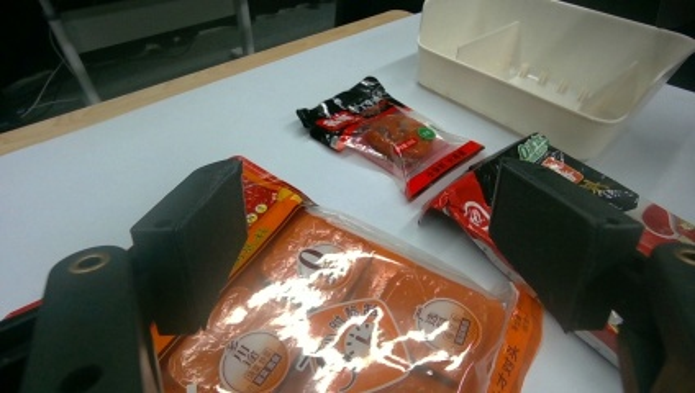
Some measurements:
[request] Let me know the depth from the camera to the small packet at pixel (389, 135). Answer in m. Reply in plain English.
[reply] In this image, the depth of the small packet at pixel (389, 135) is roughly 0.322 metres.
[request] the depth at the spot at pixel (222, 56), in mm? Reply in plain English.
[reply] The estimated depth of the spot at pixel (222, 56) from the camera is 1949 millimetres.
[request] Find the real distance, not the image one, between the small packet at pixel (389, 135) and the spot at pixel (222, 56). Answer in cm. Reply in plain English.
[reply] Straight-line distance, the small packet at pixel (389, 135) to the spot at pixel (222, 56): 192.1 centimetres.
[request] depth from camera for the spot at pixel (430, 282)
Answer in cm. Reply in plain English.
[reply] Measured from the camera, the spot at pixel (430, 282) is 22.0 centimetres away.
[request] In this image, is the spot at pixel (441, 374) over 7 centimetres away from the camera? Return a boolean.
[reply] True
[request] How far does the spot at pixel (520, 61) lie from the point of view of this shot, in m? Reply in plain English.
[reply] The distance between the lens and the spot at pixel (520, 61) is 0.449 metres.
